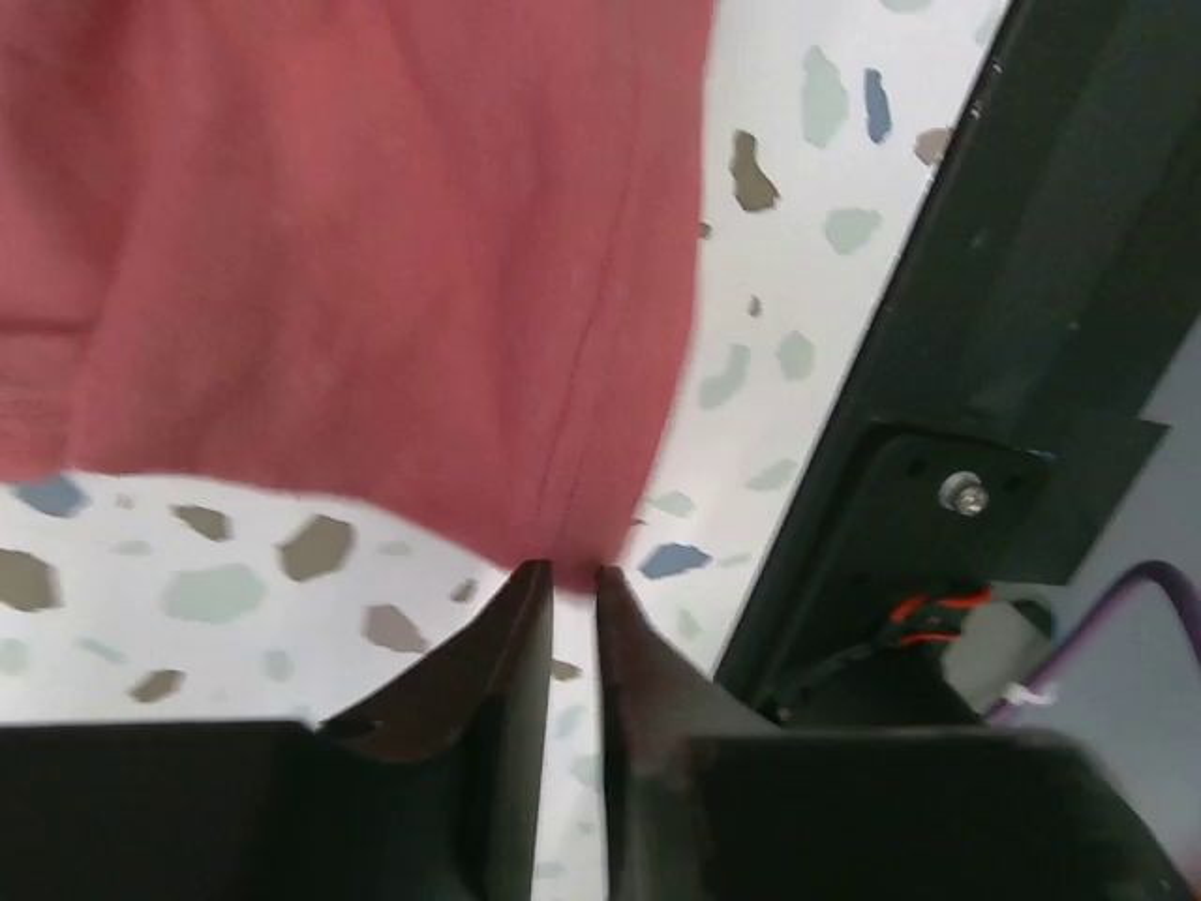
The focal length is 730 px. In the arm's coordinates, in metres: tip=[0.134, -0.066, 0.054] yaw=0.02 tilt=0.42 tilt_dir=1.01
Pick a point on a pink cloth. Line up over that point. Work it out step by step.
Pink cloth: pixel (357, 248)
Where the gripper would land: (544, 495)
Offset right in the picture: about -0.035 m
Offset up in the picture: about 0.058 m
Picture right, in the arm's axes = (cos(yaw), sin(yaw)) = (cos(0.02), sin(0.02)) = (1.000, 0.020)
Picture up, in the arm's axes = (-sin(yaw), cos(yaw)) = (-0.020, 1.000)
Move = offset right * picture right + offset up * picture up = -0.035 * (1.000, 0.020) + 0.058 * (-0.020, 1.000) = (-0.036, 0.057) m
New position = tip + move = (0.134, -0.066) + (-0.036, 0.057) = (0.098, -0.009) m
Length of the move = sqrt((-0.036)^2 + 0.057^2) = 0.067 m
Lined up before the move (within 0.02 m)? 0.067 >= 0.02, so no
